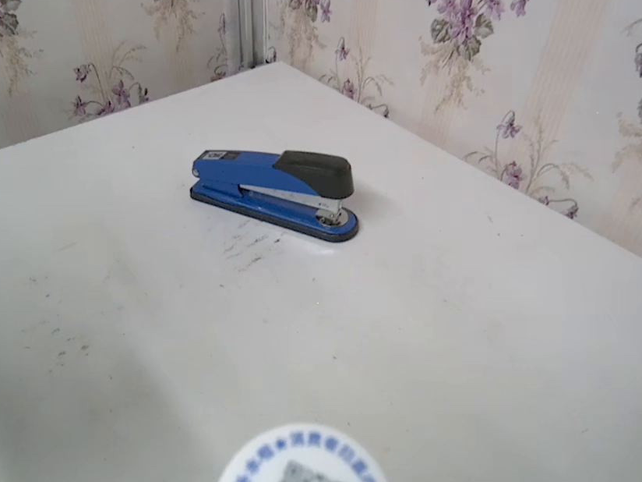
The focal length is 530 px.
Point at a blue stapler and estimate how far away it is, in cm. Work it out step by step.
Location: (290, 188)
Endpoints: (271, 222), (282, 153)
Apparent span = √((282 − 271)² + (222 − 153)²) = 70 px
Physical span ≈ 5.7 cm
Depth = focal length × physical span ÷ apparent span = 530 × 5.7 ÷ 70 = 43.2 cm
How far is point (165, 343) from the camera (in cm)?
36.2
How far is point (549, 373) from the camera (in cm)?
34.9
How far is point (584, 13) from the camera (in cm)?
43.2
